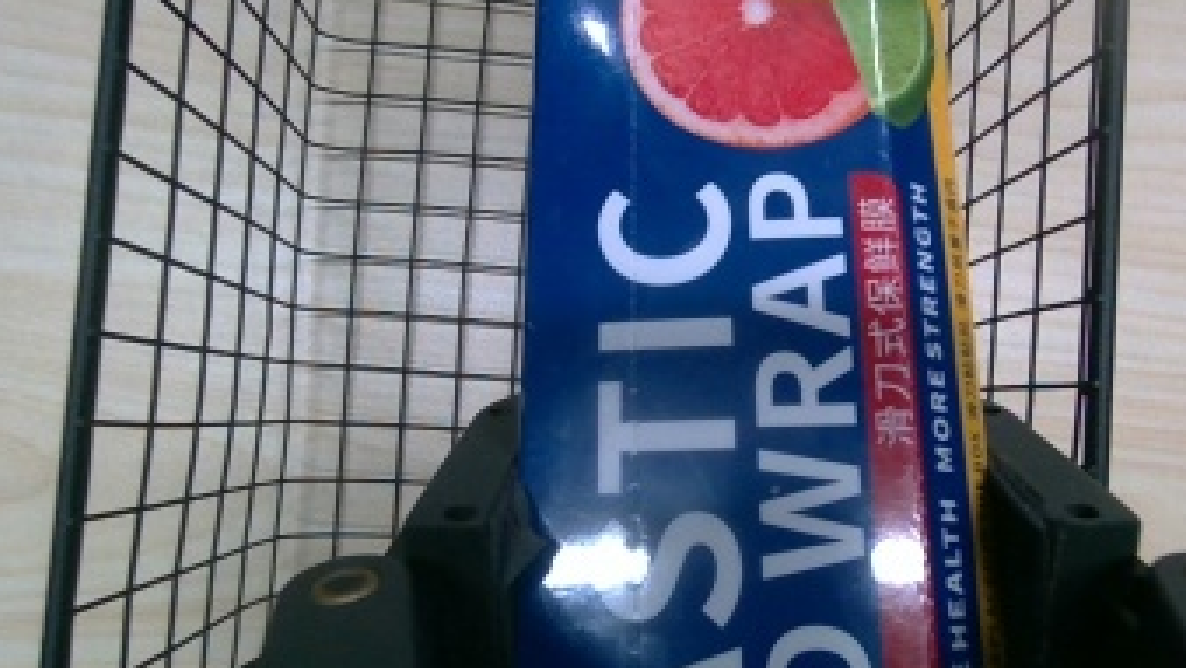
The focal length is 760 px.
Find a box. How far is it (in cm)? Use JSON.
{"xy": [760, 641], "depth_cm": 7.5}
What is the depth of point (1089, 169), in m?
0.119
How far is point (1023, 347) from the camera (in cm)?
20.0
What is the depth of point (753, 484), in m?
0.079
